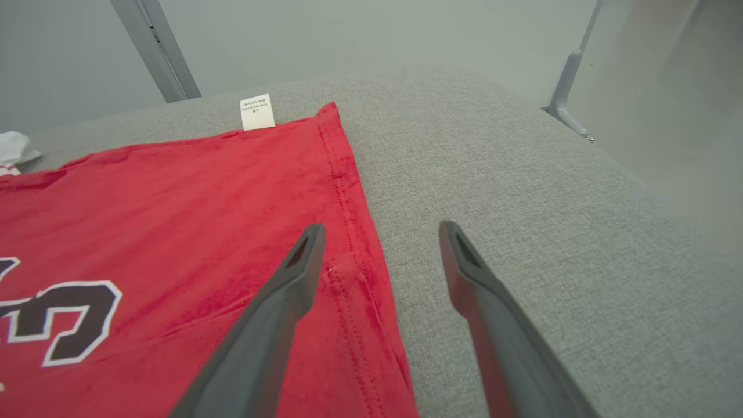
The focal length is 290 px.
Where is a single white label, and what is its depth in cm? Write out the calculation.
Position in the image: (256, 112)
Edges: (241, 115), (272, 109)
Apparent size = √((272 − 241)² + (115 − 109)²) = 32 px
Real size ≈ 2.7 cm
Distance from the camera = focal length × real size / apparent size = 290 × 2.7 / 32 = 24.5 cm
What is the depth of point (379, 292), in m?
0.15
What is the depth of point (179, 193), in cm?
19.9
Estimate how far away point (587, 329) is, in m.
0.14
